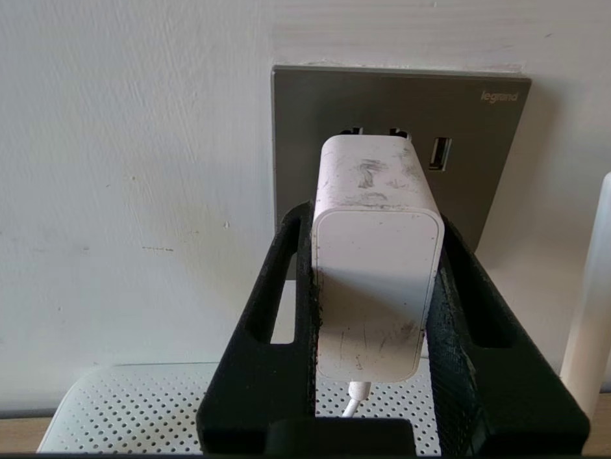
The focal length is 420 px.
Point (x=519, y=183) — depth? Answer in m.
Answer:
Roughly 0.177 m
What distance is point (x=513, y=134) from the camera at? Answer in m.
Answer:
Roughly 0.156 m
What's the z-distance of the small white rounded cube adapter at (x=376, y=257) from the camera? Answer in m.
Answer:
Roughly 0.098 m
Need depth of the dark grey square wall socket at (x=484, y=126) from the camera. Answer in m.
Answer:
Roughly 0.153 m
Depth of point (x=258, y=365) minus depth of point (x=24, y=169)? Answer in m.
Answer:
Roughly -0.090 m
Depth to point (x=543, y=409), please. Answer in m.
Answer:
Roughly 0.064 m
